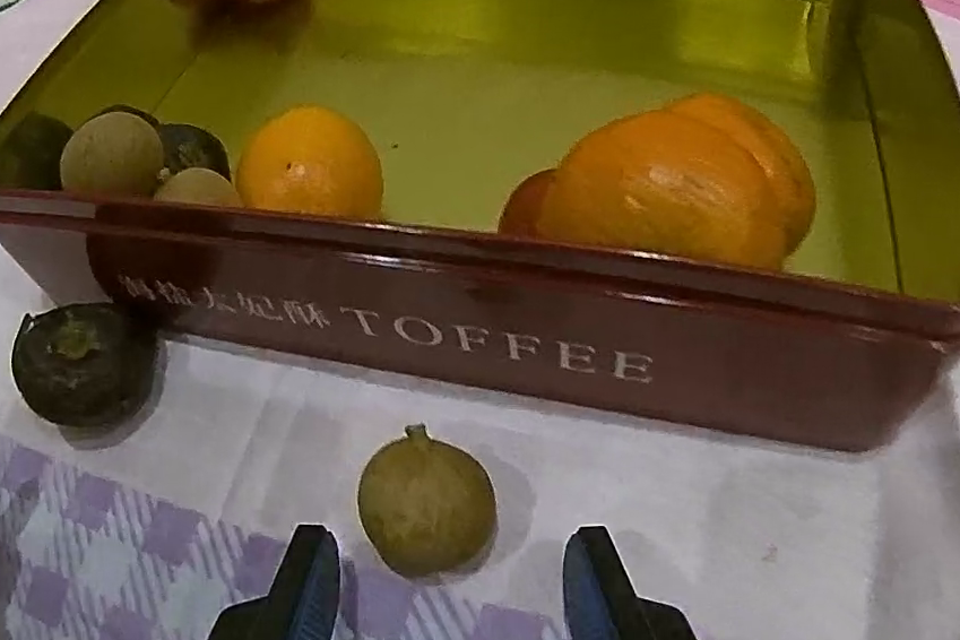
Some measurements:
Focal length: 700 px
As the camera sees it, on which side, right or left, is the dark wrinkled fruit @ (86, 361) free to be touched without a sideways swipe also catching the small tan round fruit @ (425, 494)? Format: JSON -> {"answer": "left"}
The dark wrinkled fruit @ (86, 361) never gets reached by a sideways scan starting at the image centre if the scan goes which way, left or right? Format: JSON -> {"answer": "right"}
